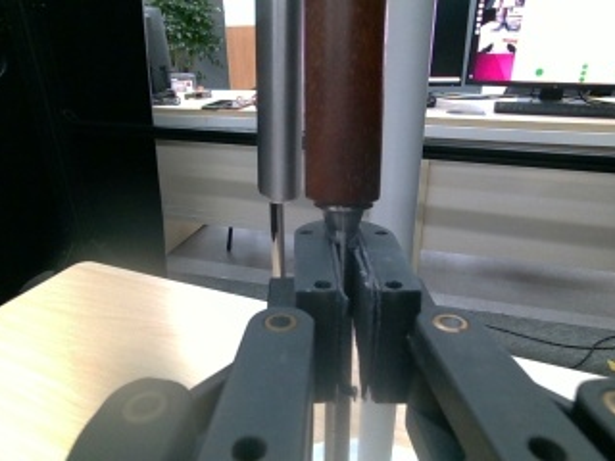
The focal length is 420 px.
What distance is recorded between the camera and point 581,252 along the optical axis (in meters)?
1.386

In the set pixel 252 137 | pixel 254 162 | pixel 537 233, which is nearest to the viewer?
pixel 252 137

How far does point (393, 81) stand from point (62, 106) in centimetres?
151.0

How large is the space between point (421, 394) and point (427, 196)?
4.853ft

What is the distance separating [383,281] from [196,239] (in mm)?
2204

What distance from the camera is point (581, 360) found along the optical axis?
1362 millimetres

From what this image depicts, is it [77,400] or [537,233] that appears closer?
[77,400]

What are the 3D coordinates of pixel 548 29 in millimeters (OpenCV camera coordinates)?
(795, -663, 1376)

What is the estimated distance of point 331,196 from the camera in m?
0.097

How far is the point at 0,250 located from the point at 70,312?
1.090m

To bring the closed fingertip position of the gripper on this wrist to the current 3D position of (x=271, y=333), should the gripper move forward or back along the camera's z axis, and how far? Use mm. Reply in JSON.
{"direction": "back", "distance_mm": 44}

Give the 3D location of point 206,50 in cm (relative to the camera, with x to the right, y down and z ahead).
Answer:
(-115.3, -205.2, 472.9)

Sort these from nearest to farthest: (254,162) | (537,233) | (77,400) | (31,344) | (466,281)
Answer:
1. (77,400)
2. (31,344)
3. (537,233)
4. (254,162)
5. (466,281)

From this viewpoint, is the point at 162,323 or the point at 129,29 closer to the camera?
the point at 162,323

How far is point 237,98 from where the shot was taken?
1787mm

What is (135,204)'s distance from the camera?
142.8 centimetres

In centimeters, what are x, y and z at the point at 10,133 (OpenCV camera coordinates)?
(-98.4, -32.2, 135.8)

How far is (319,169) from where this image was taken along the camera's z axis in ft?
0.319

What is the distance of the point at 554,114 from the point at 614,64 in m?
0.258

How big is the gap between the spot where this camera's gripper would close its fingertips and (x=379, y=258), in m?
0.024

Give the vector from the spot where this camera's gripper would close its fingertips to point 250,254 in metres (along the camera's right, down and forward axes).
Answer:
(-0.285, 0.109, 1.927)

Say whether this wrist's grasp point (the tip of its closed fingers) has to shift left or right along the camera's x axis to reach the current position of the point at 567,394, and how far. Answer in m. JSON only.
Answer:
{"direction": "right", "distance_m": 0.257}

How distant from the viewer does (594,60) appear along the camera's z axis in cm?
136.6

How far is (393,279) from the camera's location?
0.265ft

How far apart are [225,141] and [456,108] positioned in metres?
0.820

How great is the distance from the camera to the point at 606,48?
1.341 meters

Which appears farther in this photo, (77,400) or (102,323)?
(102,323)
